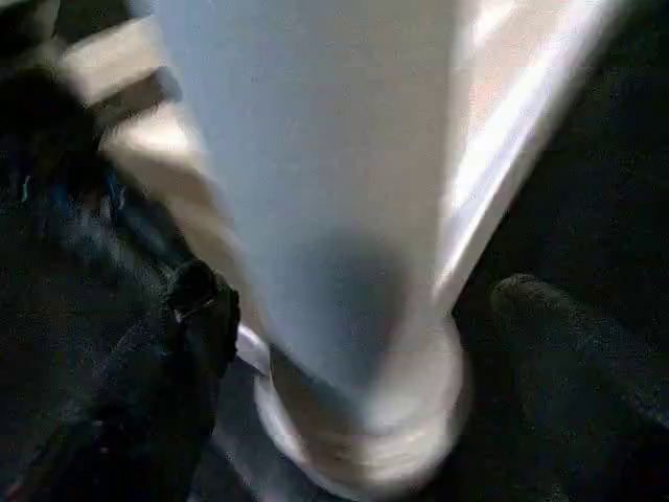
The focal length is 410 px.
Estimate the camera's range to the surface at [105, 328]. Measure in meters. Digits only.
0.187
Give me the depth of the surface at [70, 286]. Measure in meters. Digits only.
0.208
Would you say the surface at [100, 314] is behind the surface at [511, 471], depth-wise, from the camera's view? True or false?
true
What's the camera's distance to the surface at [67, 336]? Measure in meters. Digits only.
0.187
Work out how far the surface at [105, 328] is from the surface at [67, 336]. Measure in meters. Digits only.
0.018
